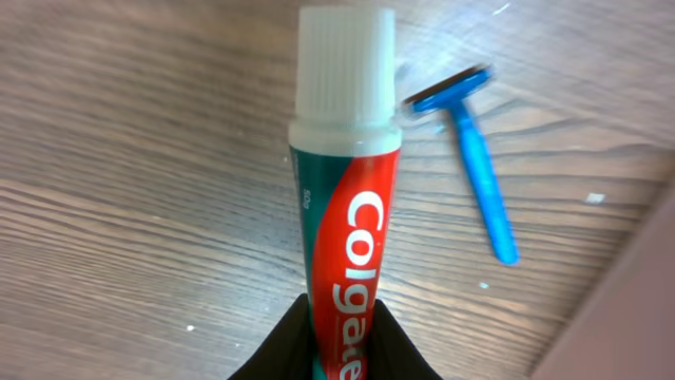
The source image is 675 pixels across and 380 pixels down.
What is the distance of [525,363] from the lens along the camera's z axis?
24.5 centimetres

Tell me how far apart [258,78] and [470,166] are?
0.388ft

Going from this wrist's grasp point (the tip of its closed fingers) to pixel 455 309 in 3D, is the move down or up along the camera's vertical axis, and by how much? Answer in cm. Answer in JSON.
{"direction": "down", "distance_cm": 4.5}

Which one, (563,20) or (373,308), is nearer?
(373,308)

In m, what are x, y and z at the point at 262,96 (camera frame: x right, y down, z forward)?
(-0.040, -0.049, 0.179)

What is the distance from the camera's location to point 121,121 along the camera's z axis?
0.18 m

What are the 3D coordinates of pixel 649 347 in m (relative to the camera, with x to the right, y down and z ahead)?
(0.164, 0.083, 0.180)

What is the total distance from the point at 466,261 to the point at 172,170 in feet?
0.61

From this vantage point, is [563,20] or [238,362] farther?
[238,362]

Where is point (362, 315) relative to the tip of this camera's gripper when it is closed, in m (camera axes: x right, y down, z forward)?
(0.006, -0.008, -0.023)

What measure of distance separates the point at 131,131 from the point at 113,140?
0.01m

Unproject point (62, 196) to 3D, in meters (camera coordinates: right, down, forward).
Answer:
(-0.163, 0.003, 0.200)

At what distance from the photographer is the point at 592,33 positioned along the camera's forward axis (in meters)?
0.17

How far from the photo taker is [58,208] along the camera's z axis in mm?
203

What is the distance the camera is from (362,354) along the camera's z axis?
77 mm

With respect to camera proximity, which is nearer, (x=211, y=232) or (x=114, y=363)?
(x=211, y=232)

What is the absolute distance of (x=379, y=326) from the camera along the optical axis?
0.07 metres

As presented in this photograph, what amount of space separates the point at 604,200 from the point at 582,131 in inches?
1.84

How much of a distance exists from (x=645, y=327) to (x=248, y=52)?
257 mm

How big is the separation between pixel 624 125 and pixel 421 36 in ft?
0.40

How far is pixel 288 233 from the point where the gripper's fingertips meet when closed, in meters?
0.12

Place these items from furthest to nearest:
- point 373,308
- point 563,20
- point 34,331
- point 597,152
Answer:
point 34,331, point 597,152, point 563,20, point 373,308

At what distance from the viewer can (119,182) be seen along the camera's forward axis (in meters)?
0.20

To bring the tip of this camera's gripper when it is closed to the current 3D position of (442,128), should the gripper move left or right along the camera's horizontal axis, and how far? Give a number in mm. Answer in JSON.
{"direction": "right", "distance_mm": 57}

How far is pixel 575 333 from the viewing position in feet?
0.74

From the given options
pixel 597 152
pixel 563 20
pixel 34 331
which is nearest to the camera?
pixel 563 20

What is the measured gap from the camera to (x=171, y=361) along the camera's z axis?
0.25 m
